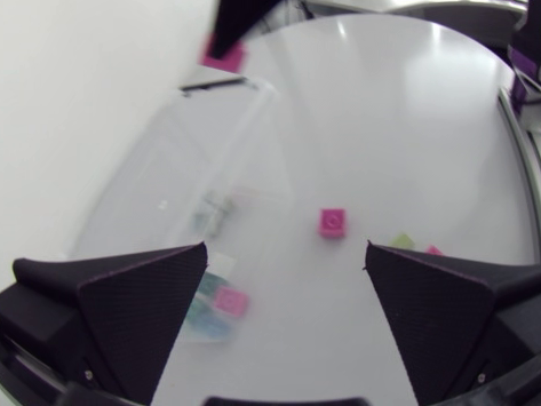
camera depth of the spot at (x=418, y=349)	6.7 centimeters
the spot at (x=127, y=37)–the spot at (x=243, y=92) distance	60.4 centimeters
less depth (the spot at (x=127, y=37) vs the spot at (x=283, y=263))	the spot at (x=283, y=263)
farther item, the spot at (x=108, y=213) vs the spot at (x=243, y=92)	the spot at (x=108, y=213)
